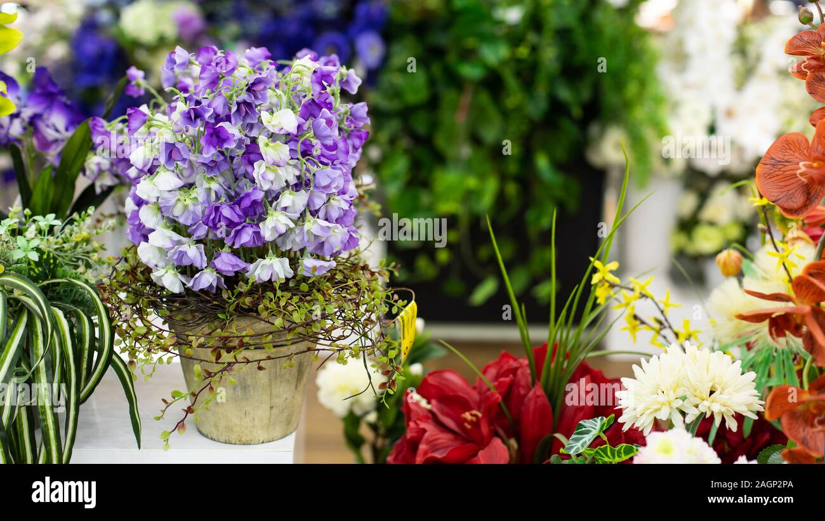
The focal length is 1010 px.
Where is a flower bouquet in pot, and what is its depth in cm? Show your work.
Position in the image: (248, 237)
Opposite edges: (245, 52), (252, 441)
Span in the image = √((252 − 245)² + (441 − 52)²) = 389 px
True span ≈ 37.0 cm
Depth = focal length × true span ÷ span in the image = 1010 × 37.0 ÷ 389 = 96.1 cm
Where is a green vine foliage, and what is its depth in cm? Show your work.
Position in the image: (266, 325)
Opposite edges: (115, 330), (405, 306)
Span in the image = √((405 − 115)² + (330 − 306)²) = 291 px
True span ≈ 28.1 cm
Depth = focal length × true span ÷ span in the image = 1010 × 28.1 ÷ 291 = 97.5 cm
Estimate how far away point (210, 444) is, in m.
1.01
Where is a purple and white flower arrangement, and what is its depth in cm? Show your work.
Position in the image: (240, 167)
Opposite edges: (126, 214), (366, 115)
Span in the image = √((366 − 126)² + (214 − 115)²) = 260 px
True span ≈ 24.2 cm
Depth = focal length × true span ÷ span in the image = 1010 × 24.2 ÷ 260 = 94.0 cm
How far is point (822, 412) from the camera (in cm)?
81.8
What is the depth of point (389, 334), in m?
0.99
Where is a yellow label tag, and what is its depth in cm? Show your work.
Position in the image: (407, 328)
Opposite edges: (403, 363), (411, 302)
Span in the image = √((411 − 403)² + (363 − 302)²) = 62 px
True span ≈ 6.2 cm
Depth = focal length × true span ÷ span in the image = 1010 × 6.2 ÷ 62 = 101.0 cm
